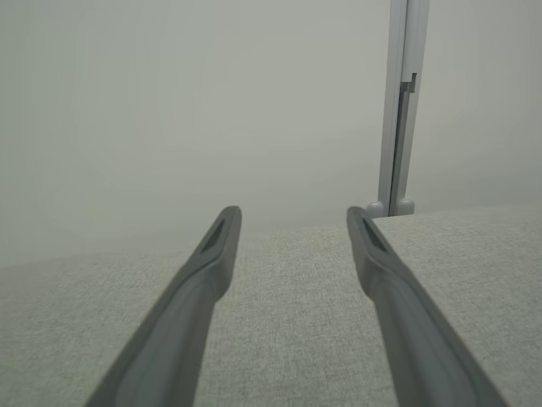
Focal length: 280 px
> What distance separates the spot at (488, 137) from the camera? [centimeters] Just the number.
52.3
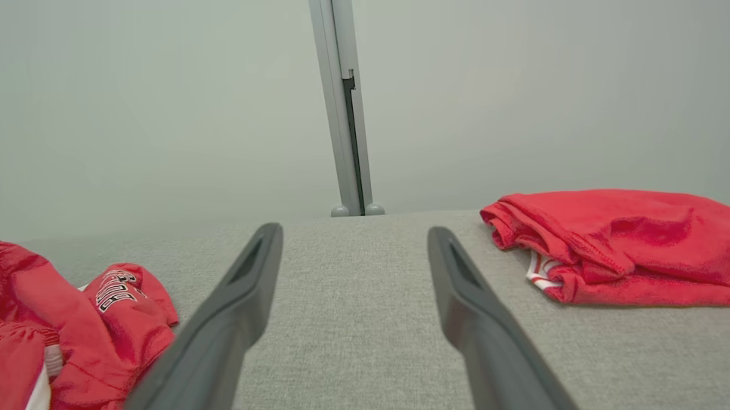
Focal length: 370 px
> What distance separates the spot at (276, 31) from the camera? [centimeters] Just the number.
61.3
